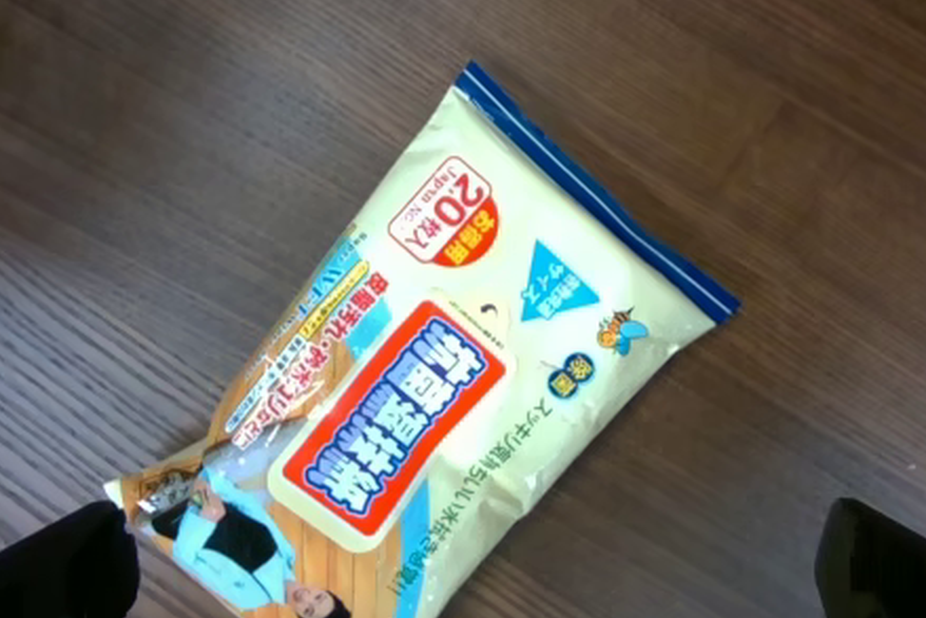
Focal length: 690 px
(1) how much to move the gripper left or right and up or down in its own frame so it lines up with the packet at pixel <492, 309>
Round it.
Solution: Shift 1 centimeter right and 4 centimeters down.
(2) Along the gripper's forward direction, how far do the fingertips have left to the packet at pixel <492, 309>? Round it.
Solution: That'd be 16 centimeters.
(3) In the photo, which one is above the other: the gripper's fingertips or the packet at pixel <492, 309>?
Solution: In the photo, the packet at pixel <492, 309> is above the gripper's fingertips.
